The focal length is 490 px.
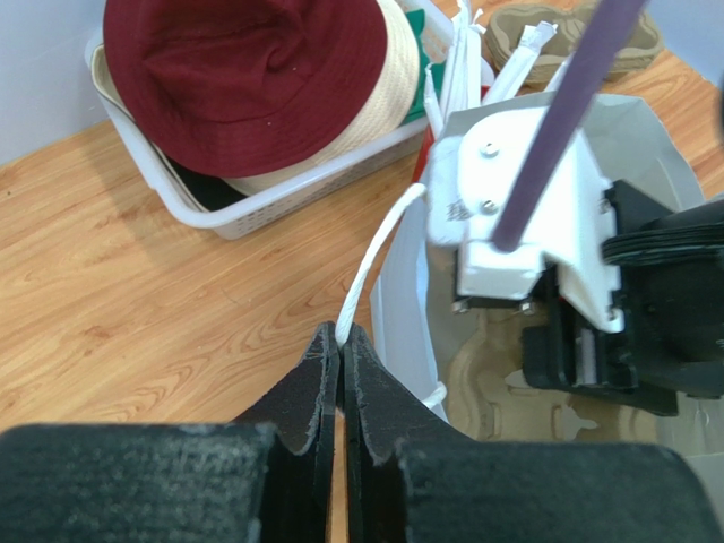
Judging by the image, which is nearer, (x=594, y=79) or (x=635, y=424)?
(x=594, y=79)

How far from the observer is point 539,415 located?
0.976 feet

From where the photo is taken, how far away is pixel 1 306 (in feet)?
1.492

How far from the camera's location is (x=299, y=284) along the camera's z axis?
19.43 inches

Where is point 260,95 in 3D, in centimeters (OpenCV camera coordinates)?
(-8.0, -13.8, 38.1)

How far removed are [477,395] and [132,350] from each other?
12.82 inches

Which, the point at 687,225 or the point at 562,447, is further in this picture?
the point at 687,225

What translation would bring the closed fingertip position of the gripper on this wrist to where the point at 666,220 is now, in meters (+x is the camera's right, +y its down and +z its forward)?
(0.119, -0.039, 0.035)

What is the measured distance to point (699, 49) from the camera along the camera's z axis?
722 millimetres

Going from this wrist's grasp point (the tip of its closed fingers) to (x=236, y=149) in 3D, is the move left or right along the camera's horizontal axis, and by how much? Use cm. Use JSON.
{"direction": "left", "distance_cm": 10.0}

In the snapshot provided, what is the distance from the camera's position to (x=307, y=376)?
0.099 metres

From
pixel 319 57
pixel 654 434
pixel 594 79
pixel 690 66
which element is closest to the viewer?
pixel 594 79

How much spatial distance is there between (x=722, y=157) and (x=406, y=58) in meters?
0.442

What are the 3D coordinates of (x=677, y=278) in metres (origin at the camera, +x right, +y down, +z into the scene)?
(0.109, 0.003, 0.172)

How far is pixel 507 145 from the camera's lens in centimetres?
15.2

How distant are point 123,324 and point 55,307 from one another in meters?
0.070

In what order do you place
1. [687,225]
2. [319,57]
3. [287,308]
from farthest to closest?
[287,308], [319,57], [687,225]

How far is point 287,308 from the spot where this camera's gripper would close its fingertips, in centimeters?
33.9

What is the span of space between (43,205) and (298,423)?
0.550 m

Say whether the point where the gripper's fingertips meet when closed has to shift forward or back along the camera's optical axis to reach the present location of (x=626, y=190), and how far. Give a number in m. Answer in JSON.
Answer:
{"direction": "forward", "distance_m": 0.045}

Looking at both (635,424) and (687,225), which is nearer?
(687,225)

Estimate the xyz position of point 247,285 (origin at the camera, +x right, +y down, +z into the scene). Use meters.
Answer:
(-0.116, 0.014, 0.487)

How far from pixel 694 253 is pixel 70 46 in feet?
1.795

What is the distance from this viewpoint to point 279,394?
91 millimetres

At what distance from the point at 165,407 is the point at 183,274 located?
0.434 feet

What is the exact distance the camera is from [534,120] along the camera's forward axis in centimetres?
15.5

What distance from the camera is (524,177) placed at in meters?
0.119
